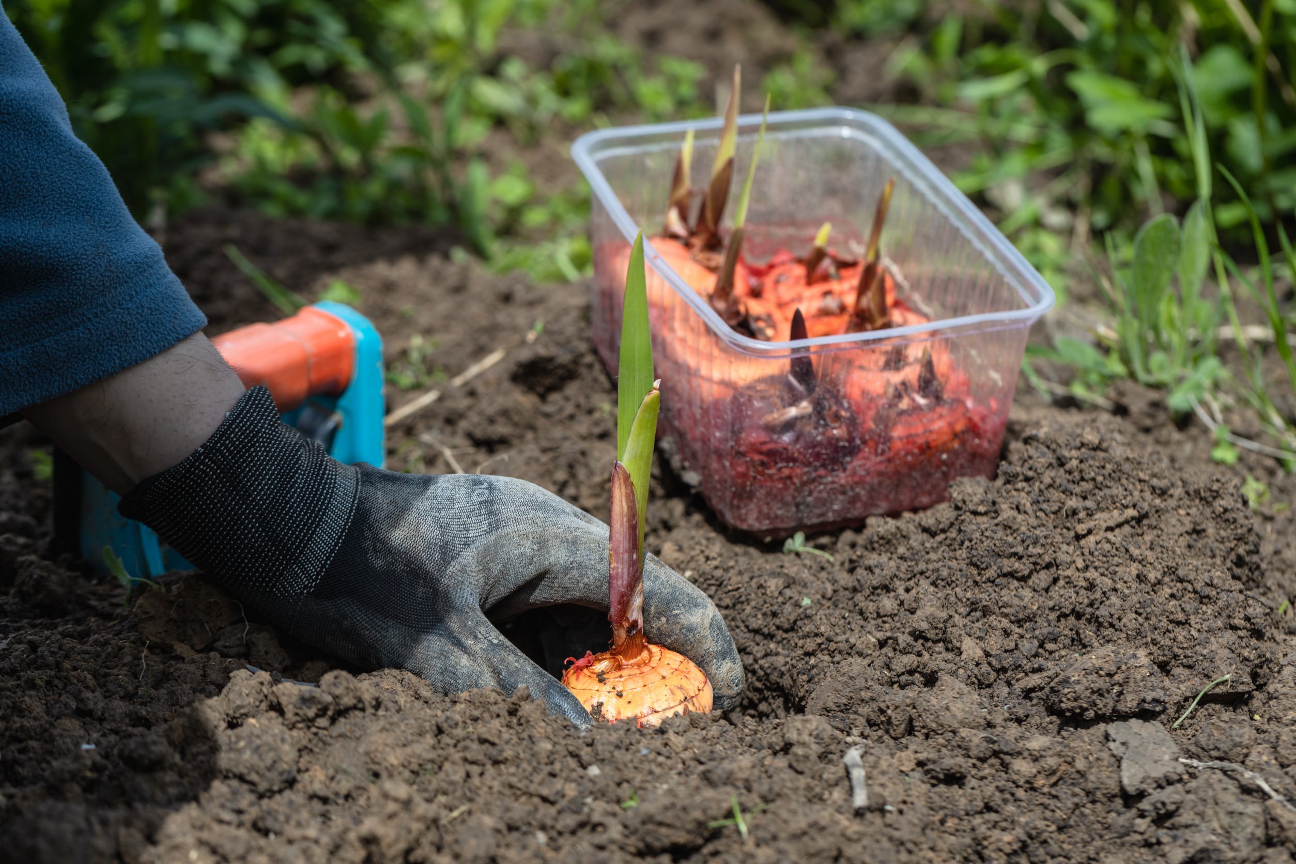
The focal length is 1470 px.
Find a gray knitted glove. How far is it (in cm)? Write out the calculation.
Pixel: (403, 558)
Edges: (139, 486), (735, 652)
Apparent span = √((735 − 139)² + (652 − 486)²) = 619 px
Physical span ≈ 18.2 cm
Depth = focal length × physical span / apparent span = 1470 × 18.2 / 619 = 43.2 cm
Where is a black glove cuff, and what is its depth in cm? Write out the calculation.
Pixel: (251, 504)
Edges: (127, 494), (350, 514)
Apparent span = √((350 − 127)² + (514 − 494)²) = 224 px
Physical span ≈ 6.5 cm
Depth = focal length × physical span / apparent span = 1470 × 6.5 / 224 = 42.7 cm
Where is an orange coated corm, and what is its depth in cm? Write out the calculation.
Pixel: (633, 656)
Edges: (636, 240), (636, 722)
Apparent span = 722 − 240 = 482 px
Physical span ≈ 13.9 cm
Depth = focal length × physical span / apparent span = 1470 × 13.9 / 482 = 42.4 cm
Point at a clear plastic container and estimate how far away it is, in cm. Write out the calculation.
Pixel: (848, 372)
Edges: (599, 131), (991, 473)
Apparent span = √((991 − 599)² + (473 − 131)²) = 520 px
Physical span ≈ 17.6 cm
Depth = focal length × physical span / apparent span = 1470 × 17.6 / 520 = 49.8 cm
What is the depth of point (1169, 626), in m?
0.446
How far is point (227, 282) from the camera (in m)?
0.657
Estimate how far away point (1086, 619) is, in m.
0.451
